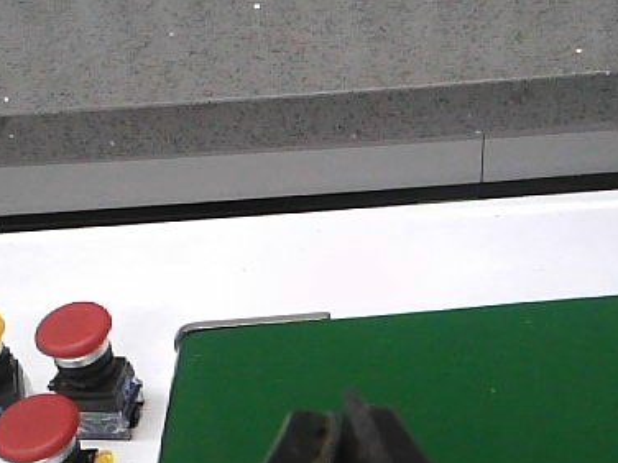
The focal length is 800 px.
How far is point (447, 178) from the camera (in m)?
0.586
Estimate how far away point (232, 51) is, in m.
0.590
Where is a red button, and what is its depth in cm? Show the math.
Location: (74, 329)
Endpoints: (36, 330), (109, 330)
Apparent span = 109 - 36 = 73 px
True span ~ 3.7 cm
Distance from the camera = focal length * true span / apparent span = 800 * 3.7 / 73 = 40.5 cm
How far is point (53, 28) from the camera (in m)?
0.649
